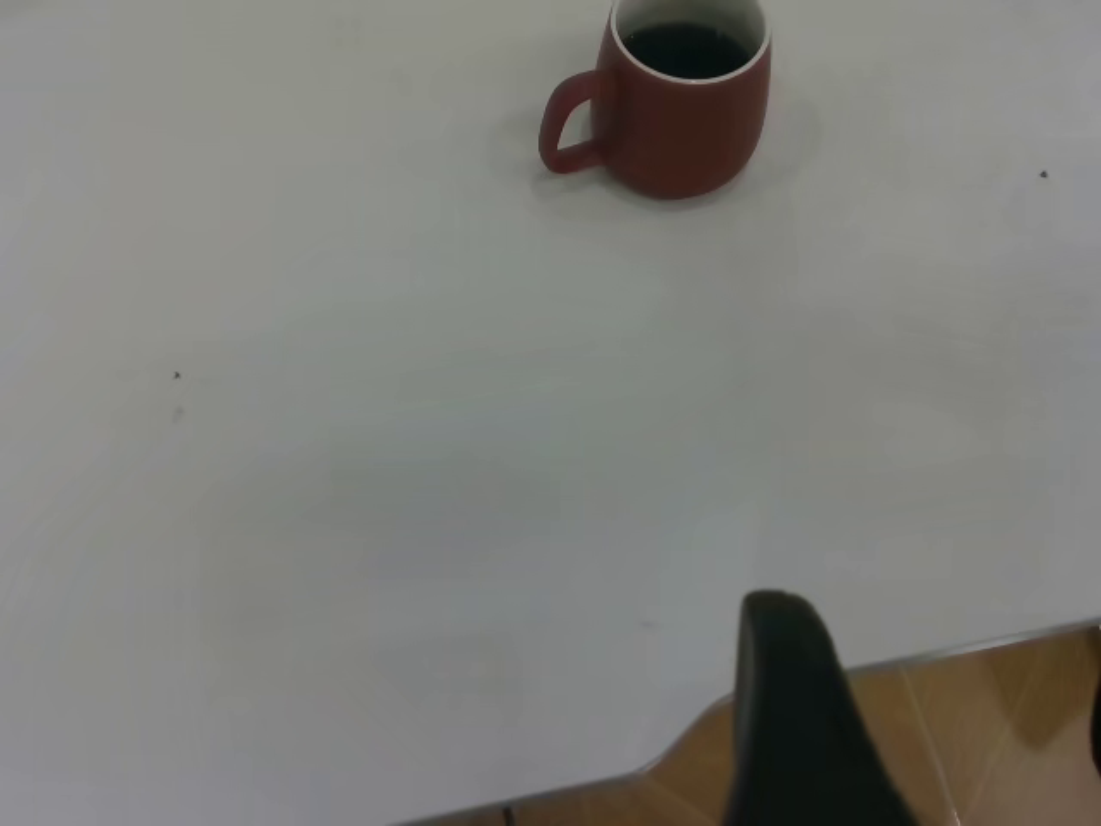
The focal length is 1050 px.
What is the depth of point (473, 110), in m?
0.608
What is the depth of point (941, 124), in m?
0.602
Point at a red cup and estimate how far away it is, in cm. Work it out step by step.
Position in the image: (671, 136)
Opposite edges: (551, 98), (766, 98)
Apparent span = 766 - 551 = 215 px
True span ≈ 10.8 cm
Distance = focal length × true span / apparent span = 1050 × 10.8 / 215 = 52.7 cm
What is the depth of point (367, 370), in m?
0.536
